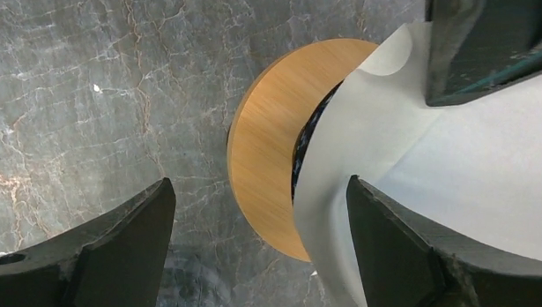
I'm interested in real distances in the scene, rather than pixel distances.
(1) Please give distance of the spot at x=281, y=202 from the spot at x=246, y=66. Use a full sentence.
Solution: A string stretched from the spot at x=281, y=202 to the spot at x=246, y=66 would measure 11.8 centimetres.
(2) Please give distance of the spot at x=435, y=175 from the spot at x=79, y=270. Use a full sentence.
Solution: A string stretched from the spot at x=435, y=175 to the spot at x=79, y=270 would measure 11.5 centimetres.
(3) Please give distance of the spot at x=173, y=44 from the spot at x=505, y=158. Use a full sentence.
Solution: A string stretched from the spot at x=173, y=44 to the spot at x=505, y=158 would measure 20.6 centimetres.
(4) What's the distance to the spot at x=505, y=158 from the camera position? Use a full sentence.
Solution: Along the camera's viewing axis, the spot at x=505, y=158 is 12.6 centimetres out.
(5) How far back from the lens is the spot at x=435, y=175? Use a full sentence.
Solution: The spot at x=435, y=175 appears at a camera distance of 13.6 centimetres.
